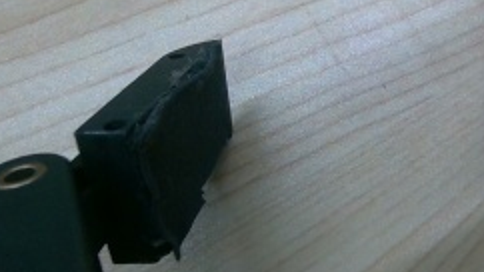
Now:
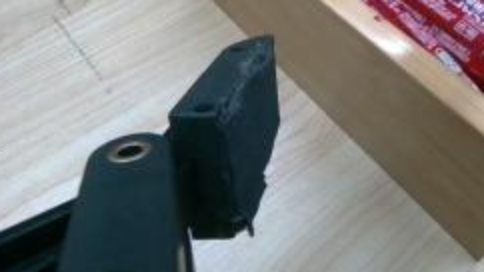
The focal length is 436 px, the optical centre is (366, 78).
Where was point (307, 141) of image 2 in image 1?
out of view
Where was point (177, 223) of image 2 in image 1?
on the gripper
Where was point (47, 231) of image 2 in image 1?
on the gripper
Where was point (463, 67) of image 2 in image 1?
out of view
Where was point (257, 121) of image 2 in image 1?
on the gripper
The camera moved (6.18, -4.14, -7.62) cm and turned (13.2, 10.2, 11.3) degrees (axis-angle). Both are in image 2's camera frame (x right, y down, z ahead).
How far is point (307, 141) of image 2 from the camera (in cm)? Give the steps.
Same point in image 1: out of view, so can't triangulate
Depth ≈ 21.0 cm
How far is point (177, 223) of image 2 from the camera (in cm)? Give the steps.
Same point in image 1: it moves with the camera, so can't triangulate
Depth ≈ 5.6 cm
